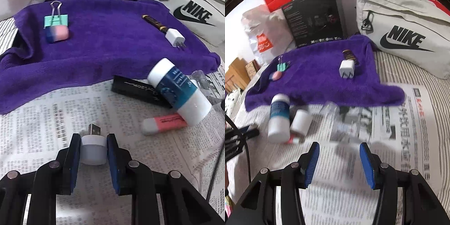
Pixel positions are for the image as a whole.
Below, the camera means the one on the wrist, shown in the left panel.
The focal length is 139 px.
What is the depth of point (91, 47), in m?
0.192
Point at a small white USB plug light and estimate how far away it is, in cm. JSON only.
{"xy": [92, 150], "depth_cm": 10.3}
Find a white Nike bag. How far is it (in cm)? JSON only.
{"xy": [192, 6], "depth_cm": 23.3}
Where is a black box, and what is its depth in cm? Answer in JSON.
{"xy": [138, 90], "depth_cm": 15.3}
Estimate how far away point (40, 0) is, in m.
0.284
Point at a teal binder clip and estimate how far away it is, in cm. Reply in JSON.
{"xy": [55, 18], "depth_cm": 20.7}
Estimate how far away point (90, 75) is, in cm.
14.9
